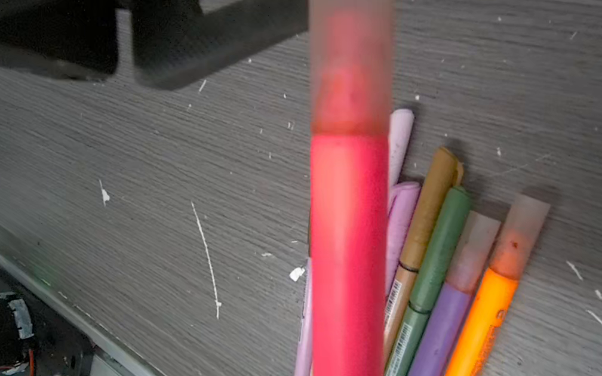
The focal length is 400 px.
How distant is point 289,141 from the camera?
0.832ft

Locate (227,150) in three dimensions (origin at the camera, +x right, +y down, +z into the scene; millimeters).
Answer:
(-48, -22, 281)

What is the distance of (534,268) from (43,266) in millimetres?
411

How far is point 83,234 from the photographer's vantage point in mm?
366

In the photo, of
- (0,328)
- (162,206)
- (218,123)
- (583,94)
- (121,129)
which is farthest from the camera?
(0,328)

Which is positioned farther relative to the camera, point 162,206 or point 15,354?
point 15,354

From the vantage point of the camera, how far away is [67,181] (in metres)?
0.379

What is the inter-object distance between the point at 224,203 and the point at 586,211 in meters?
0.213

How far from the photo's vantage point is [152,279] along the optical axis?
0.318 m

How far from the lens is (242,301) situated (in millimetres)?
270

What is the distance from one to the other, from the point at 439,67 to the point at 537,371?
0.149m

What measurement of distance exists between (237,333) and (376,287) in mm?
222

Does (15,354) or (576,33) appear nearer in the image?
(576,33)

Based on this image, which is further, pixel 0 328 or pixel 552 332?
pixel 0 328

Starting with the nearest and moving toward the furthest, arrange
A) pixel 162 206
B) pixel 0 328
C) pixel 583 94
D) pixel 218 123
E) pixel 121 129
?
pixel 583 94
pixel 218 123
pixel 162 206
pixel 121 129
pixel 0 328

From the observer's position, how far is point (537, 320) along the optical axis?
0.174m

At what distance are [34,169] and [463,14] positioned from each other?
39.0 cm

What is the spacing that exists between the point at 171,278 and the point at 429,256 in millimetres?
200

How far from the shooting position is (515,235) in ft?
0.563

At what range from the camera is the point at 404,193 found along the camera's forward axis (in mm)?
200

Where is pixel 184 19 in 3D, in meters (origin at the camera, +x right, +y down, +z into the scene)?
(-0.027, -0.037, 0.105)

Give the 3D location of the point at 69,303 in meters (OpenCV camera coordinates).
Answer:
(-0.203, 0.098, 0.378)

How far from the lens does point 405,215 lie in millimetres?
201
